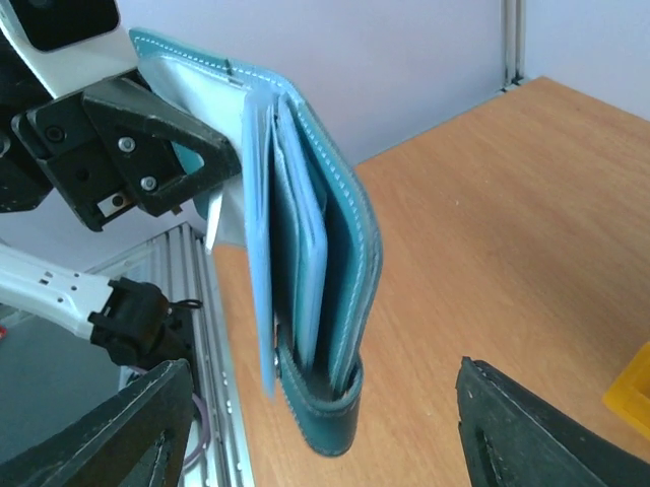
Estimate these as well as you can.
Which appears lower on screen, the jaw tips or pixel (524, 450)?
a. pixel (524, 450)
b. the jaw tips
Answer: a.
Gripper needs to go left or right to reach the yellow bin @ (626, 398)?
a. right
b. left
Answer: a.
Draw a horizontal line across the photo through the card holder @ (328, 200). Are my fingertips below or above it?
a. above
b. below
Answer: b.
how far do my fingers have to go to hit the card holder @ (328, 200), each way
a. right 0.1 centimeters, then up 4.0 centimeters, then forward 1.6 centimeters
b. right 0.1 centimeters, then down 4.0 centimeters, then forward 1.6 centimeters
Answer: a.
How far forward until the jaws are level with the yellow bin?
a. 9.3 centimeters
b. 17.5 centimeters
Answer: b.
